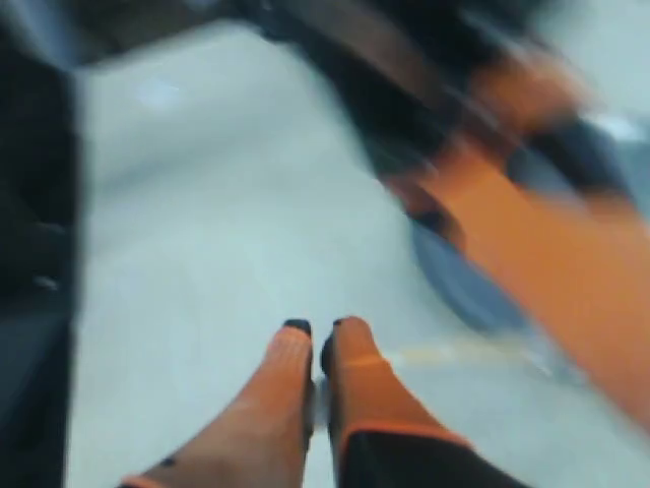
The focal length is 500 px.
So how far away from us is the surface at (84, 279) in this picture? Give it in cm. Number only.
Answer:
45.8
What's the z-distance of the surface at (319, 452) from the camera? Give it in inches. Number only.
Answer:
12.3
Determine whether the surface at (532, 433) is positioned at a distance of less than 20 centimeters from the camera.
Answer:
no
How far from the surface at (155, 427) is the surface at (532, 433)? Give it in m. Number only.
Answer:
0.240
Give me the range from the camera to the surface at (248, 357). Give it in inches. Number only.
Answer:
14.4
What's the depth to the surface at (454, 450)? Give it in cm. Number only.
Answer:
6.7
